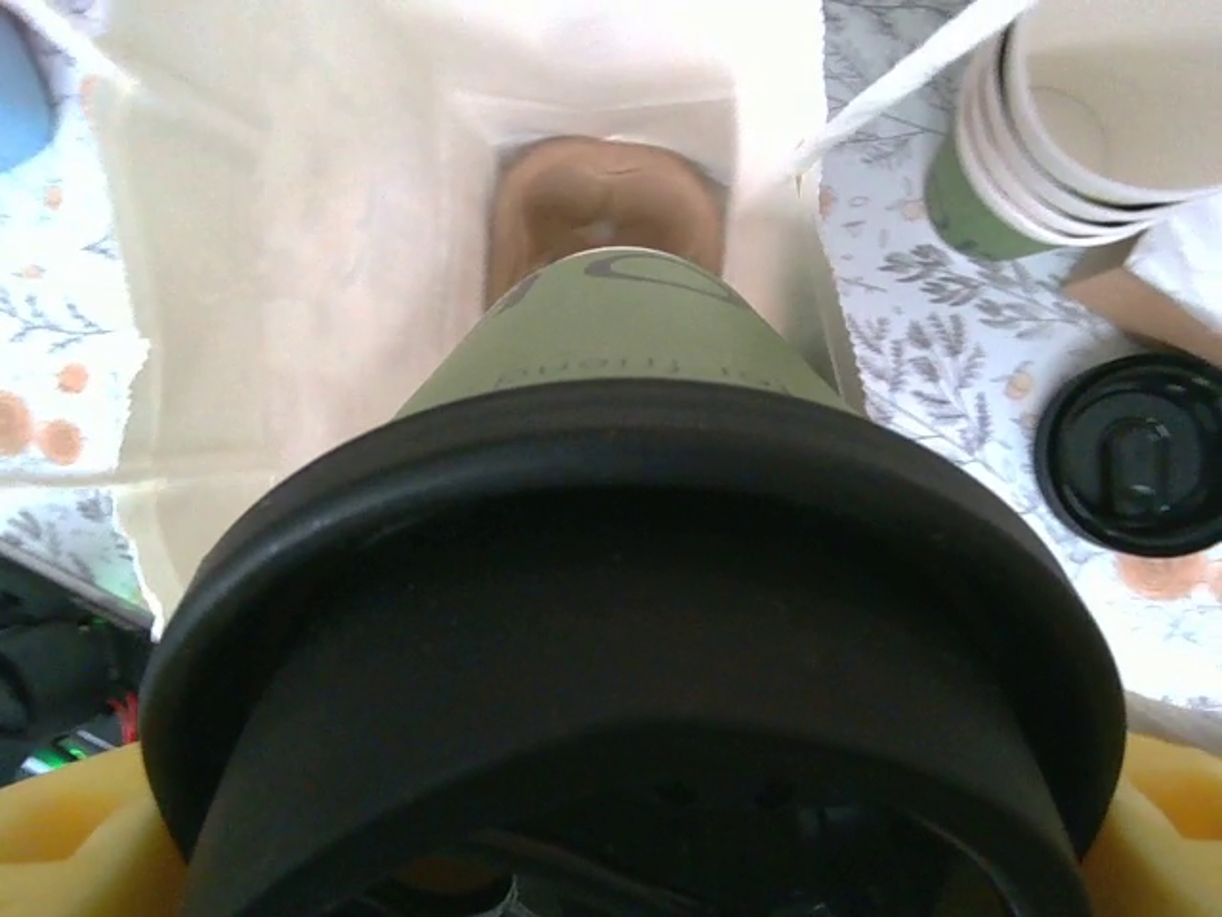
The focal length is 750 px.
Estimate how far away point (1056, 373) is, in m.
0.358
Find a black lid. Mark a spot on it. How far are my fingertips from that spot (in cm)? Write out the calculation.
Where the fingertips would meet: pixel (626, 742), depth ~ 9.3 cm
Black lid: pixel (1131, 434), depth ~ 33.8 cm
Ahead = object depth - fingertip depth = 33.8 - 9.3 = 24.5 cm
Right of the fingertips ~ 23.5 cm
Down from the fingertips ~ -4.6 cm
Total distance = sqrt(ahead**2 + right**2 + down**2) = sqrt(24.5**2 + 23.5**2 + (-4.6)**2) = 34.3 cm
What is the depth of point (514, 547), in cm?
6.0
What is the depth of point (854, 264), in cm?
36.9
